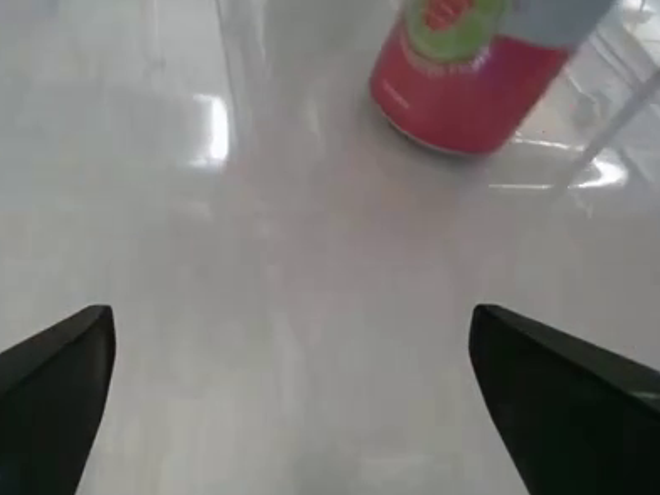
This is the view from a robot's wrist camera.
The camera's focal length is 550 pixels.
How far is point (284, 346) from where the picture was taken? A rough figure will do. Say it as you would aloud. Sixteen centimetres
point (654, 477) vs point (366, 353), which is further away Point (366, 353)
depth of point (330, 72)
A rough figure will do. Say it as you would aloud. Twenty-five centimetres
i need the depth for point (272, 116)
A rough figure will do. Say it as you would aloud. Twenty-two centimetres
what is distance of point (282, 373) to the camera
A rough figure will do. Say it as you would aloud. Fifteen centimetres
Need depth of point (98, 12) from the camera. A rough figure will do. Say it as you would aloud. Twenty-three centimetres
